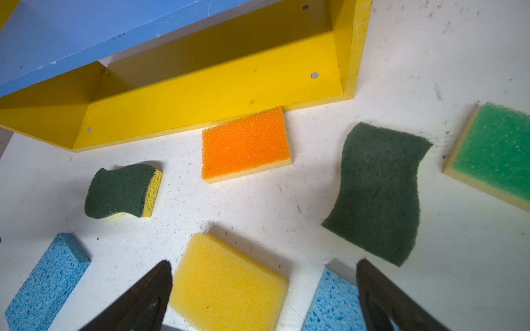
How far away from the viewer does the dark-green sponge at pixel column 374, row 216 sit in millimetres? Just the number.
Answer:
164
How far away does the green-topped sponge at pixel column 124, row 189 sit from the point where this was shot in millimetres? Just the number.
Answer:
264
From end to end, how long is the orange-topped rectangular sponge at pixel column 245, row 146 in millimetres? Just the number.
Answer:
113
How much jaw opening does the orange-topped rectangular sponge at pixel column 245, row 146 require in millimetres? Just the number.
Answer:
72
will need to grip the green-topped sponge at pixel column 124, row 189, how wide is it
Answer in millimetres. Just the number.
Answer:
66
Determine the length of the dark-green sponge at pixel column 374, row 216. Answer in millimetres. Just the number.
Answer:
109
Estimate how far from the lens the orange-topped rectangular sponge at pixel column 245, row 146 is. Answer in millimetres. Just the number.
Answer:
232
